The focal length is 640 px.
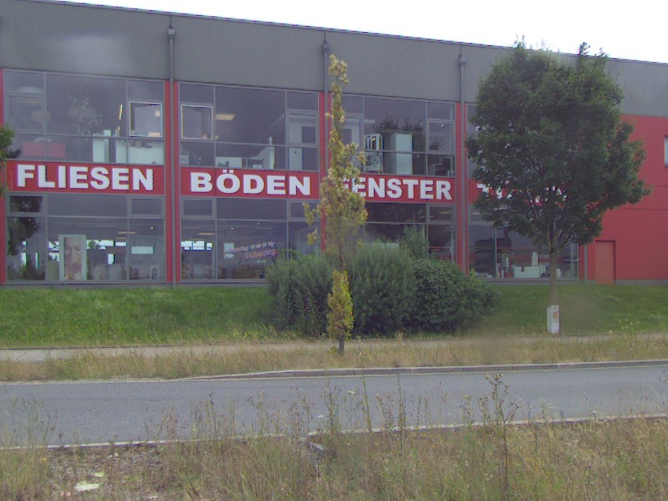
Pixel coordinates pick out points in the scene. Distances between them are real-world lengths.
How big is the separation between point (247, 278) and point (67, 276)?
721cm

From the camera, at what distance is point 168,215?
85.2 ft

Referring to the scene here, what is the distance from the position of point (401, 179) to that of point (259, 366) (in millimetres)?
19527

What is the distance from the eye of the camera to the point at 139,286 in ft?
73.7

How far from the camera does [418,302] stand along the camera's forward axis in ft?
67.1

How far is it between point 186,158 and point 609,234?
833 inches

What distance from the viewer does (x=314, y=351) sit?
13780mm

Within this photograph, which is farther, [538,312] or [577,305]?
[577,305]

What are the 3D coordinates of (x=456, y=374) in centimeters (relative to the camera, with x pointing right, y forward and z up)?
(216, 1161, -213)

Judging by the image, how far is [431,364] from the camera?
12430mm

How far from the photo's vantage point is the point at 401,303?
769 inches

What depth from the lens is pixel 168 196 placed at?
25.9m

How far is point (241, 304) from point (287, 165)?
10917 millimetres

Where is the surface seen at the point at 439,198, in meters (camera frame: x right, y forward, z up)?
(4.77, 30.42, 2.24)

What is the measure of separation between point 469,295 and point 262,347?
935cm

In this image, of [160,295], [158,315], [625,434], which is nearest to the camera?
[625,434]

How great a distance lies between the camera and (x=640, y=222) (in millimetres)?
34521

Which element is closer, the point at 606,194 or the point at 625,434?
the point at 625,434

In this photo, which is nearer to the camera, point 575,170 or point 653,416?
point 653,416

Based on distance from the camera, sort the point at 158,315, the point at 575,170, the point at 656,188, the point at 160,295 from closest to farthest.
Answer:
the point at 158,315 → the point at 160,295 → the point at 575,170 → the point at 656,188

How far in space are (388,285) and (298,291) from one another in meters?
2.71

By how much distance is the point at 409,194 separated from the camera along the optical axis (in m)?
29.9

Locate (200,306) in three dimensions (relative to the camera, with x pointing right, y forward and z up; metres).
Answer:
(-4.22, 19.96, -1.70)
